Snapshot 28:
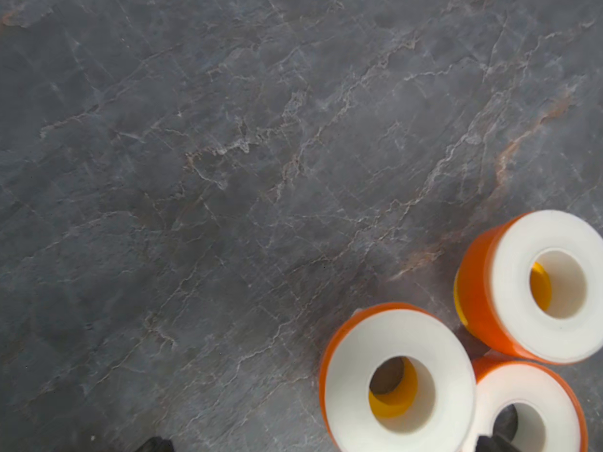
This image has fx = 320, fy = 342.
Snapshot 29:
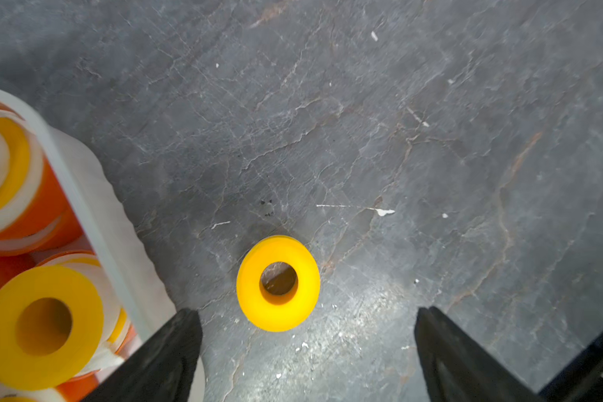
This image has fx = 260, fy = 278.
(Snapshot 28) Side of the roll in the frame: right.
